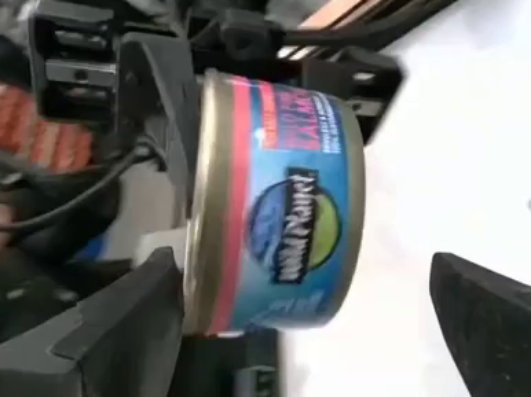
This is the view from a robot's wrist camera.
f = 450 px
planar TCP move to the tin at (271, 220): Left: 10 mm / up: 12 mm
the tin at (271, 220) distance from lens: 106 mm
